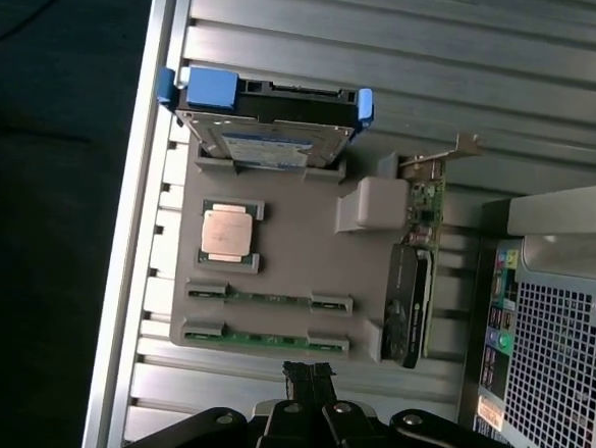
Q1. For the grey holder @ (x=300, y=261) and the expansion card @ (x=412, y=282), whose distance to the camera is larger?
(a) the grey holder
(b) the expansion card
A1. (a)

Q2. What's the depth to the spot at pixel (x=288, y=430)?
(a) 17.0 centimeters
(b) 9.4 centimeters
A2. (b)

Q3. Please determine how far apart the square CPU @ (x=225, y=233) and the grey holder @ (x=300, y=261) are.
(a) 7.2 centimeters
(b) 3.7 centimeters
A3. (a)

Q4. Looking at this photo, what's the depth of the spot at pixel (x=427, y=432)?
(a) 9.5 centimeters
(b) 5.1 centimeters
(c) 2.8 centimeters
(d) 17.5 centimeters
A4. (a)

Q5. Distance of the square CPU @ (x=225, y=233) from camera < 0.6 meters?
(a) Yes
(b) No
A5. (a)

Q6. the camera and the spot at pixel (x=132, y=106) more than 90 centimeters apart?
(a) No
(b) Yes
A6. (b)

